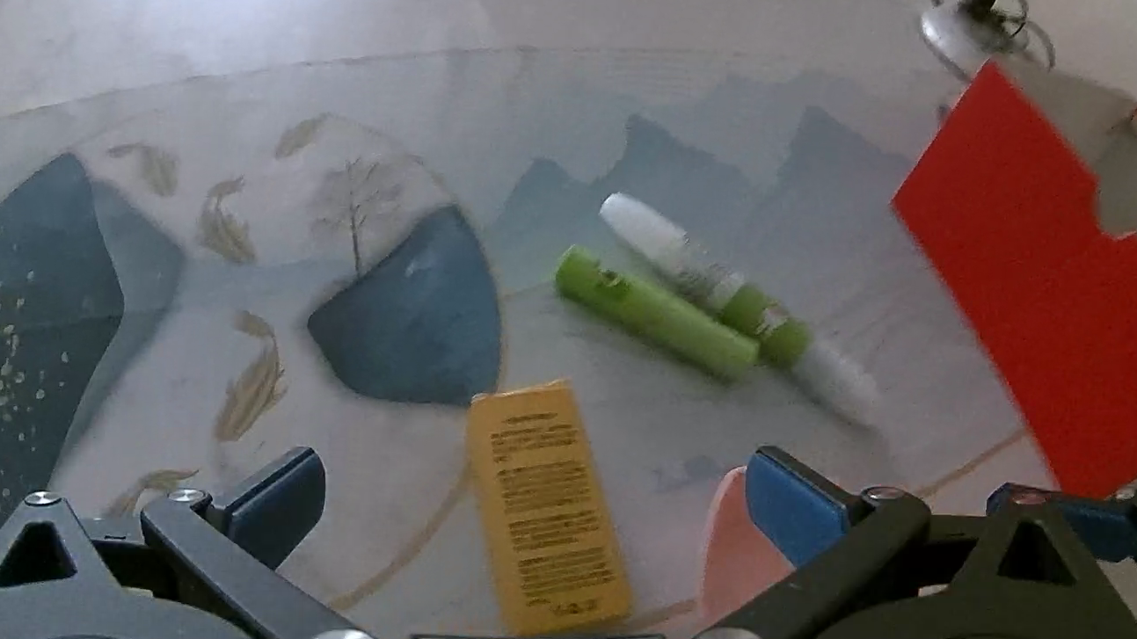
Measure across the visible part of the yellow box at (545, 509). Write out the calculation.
Real size ≈ 3.3 cm
Endpoints: (482, 523), (604, 497)
Size in the image = sqrt((604 - 482)^2 + (523 - 497)^2) = 125 px
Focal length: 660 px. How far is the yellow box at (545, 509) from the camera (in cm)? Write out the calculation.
Distance from the camera = focal length * real size / size in the image = 660 * 3.3 / 125 = 17.4 cm
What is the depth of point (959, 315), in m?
0.284
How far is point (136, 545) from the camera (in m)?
0.083
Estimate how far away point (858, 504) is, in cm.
9.5
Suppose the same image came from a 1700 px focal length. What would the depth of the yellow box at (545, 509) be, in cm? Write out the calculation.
Distance from the camera = focal length * real size / size in the image = 1700 * 3.3 / 125 = 44.9 cm
